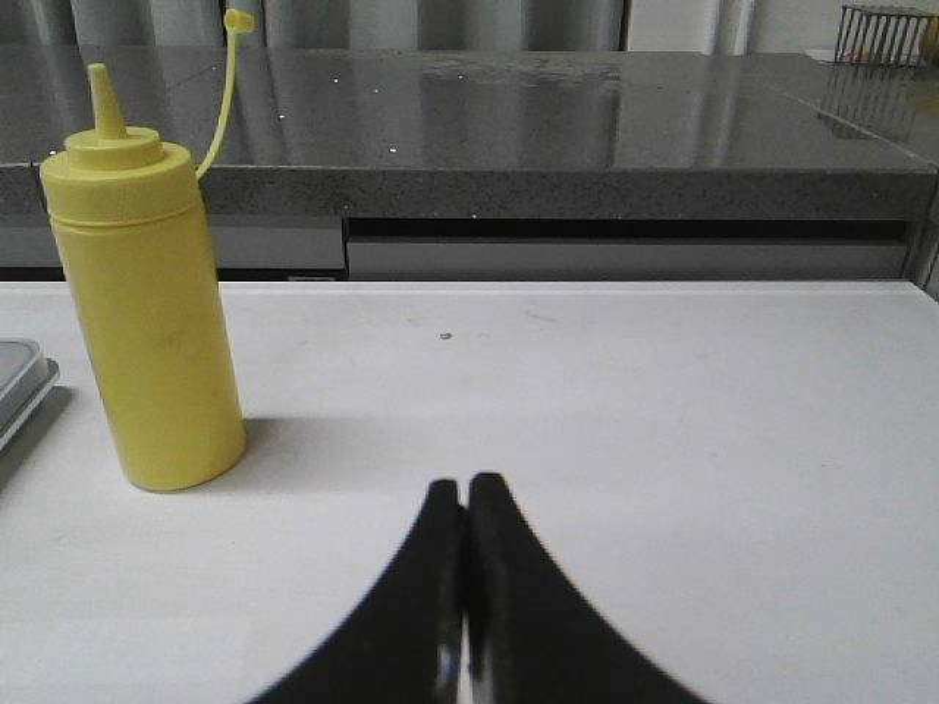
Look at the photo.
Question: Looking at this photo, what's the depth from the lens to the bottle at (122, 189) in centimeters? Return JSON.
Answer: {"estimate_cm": 27.7}

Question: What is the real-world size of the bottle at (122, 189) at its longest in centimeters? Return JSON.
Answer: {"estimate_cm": 19.6}

